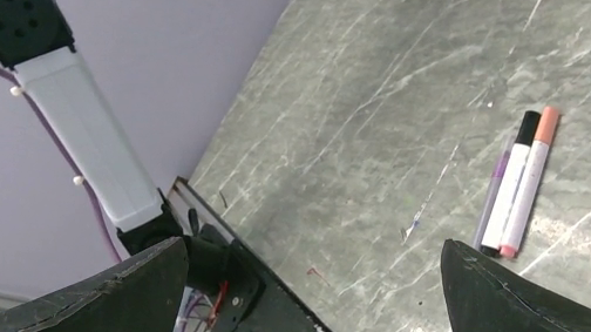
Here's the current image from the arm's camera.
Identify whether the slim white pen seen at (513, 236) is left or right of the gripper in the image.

Right

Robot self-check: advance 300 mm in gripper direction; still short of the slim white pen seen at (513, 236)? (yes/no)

No

